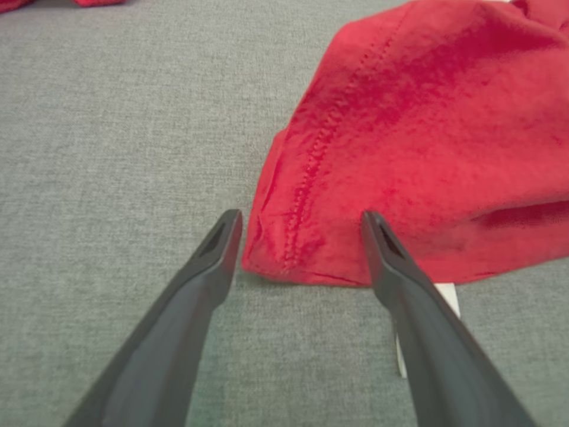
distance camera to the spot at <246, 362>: 9.9 cm
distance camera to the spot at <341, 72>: 9.5 cm
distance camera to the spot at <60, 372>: 9.3 cm
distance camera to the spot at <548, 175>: 10.4 cm
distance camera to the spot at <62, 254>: 10.7 cm
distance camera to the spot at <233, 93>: 15.4 cm
